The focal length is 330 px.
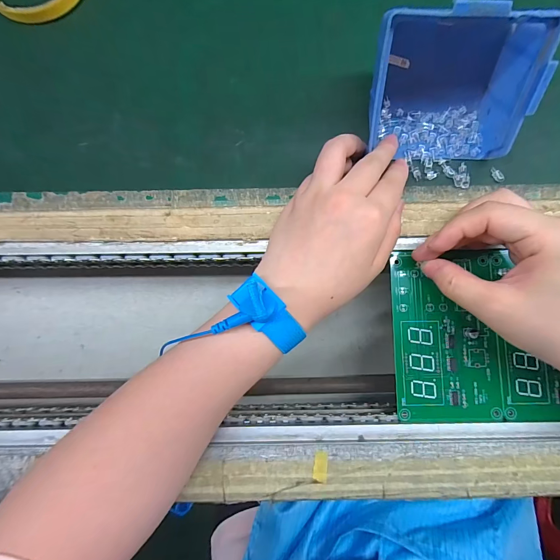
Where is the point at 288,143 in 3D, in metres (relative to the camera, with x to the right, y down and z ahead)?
(0.008, -0.109, 0.255)

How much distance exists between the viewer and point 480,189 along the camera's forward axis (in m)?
0.237

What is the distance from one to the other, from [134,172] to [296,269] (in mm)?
154

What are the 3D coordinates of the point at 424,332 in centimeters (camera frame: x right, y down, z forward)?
(11.0, 4.0, 24.3)

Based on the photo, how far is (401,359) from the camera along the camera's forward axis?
24.2 cm

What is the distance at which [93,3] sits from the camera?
0.279 meters

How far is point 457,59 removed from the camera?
0.220 m

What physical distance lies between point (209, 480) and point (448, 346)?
7.66 inches

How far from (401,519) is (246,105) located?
41.4cm

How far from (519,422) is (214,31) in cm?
38.8

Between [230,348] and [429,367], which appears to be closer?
[230,348]

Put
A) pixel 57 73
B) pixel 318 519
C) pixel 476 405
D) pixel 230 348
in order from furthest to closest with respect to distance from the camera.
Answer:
1. pixel 318 519
2. pixel 57 73
3. pixel 476 405
4. pixel 230 348

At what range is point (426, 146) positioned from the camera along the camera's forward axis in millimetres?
243

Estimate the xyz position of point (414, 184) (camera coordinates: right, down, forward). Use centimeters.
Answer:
(10.4, -7.4, 24.1)

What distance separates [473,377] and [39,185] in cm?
35.8

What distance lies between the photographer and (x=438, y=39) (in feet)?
0.697

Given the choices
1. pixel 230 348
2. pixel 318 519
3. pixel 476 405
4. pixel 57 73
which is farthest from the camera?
pixel 318 519

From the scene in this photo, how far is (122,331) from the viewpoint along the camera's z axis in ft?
1.215

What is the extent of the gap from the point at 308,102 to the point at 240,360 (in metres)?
0.205

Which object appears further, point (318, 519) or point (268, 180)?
point (318, 519)

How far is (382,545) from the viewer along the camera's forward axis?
1.026 feet

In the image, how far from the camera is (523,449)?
22.0cm

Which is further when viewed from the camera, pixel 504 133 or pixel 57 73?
pixel 57 73
